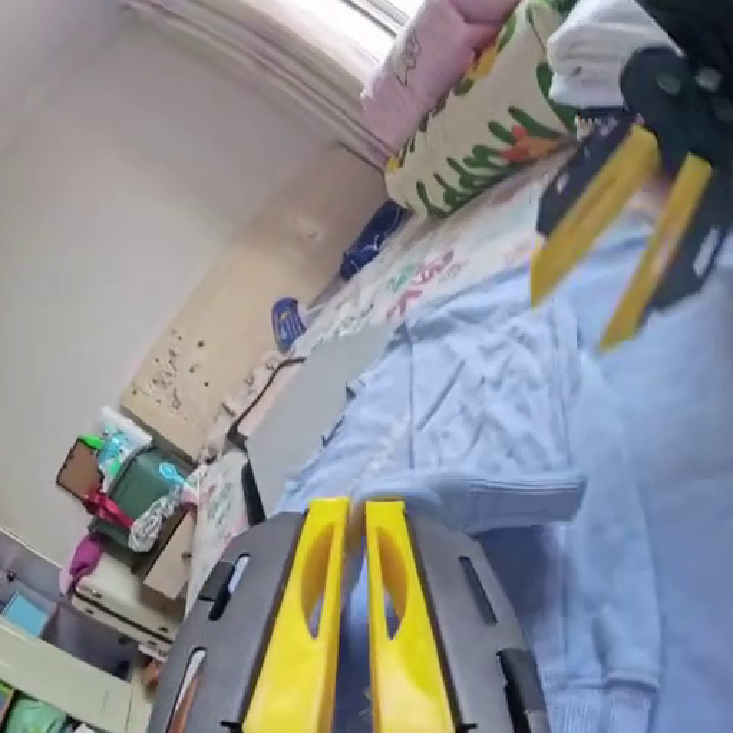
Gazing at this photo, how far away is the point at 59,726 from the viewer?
1128 millimetres

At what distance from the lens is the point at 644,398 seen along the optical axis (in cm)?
24.3

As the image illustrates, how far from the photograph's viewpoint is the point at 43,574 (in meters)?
1.899

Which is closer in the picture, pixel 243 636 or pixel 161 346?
pixel 243 636

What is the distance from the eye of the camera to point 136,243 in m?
2.273

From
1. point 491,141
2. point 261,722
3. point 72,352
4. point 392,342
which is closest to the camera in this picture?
point 261,722

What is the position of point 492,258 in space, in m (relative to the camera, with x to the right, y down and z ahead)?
(0.218, -0.198, 0.702)

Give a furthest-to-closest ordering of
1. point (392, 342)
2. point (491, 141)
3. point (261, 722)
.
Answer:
point (491, 141) > point (392, 342) > point (261, 722)

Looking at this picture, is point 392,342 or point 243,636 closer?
point 243,636

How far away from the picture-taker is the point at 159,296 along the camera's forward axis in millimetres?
2312

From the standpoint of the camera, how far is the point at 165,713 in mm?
46

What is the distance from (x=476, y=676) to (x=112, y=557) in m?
2.620

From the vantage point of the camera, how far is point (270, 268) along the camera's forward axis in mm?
2459

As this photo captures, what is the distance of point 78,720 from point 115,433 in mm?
1719

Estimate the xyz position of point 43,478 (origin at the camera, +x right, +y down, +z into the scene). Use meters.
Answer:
(-2.118, 0.571, 2.055)

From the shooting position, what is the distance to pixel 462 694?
52 mm

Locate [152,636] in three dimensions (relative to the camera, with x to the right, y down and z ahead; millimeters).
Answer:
(-1335, 1546, 1837)

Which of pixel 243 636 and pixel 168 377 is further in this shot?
pixel 168 377

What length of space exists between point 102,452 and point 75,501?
54.6 cm

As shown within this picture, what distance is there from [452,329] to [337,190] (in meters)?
2.322

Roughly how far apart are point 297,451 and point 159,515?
141.3 centimetres

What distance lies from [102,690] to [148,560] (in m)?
1.090

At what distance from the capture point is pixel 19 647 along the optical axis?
1387 millimetres
